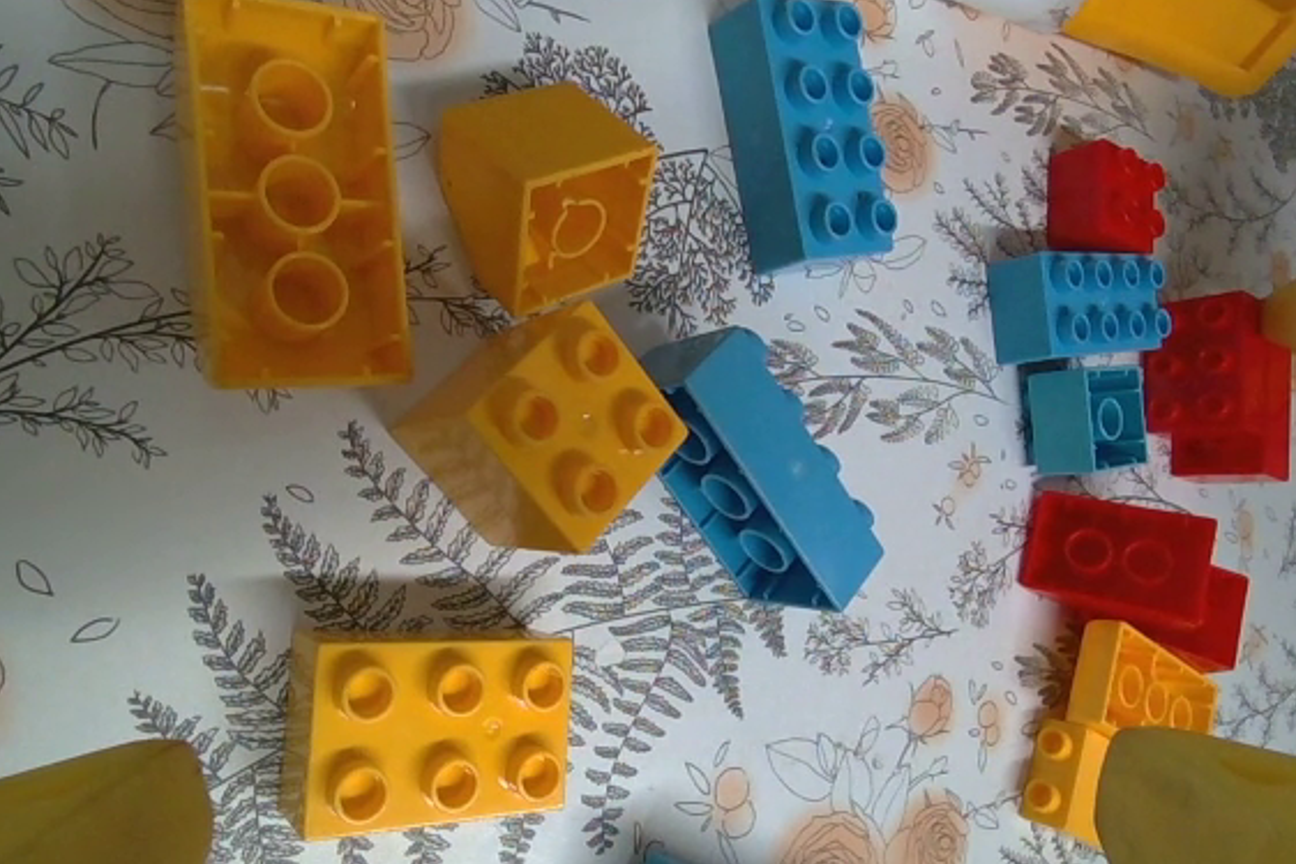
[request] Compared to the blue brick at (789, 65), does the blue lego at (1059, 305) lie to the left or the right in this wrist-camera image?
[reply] right
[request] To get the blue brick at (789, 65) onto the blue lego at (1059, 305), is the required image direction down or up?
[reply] down
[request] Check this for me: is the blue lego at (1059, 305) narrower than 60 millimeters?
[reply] yep
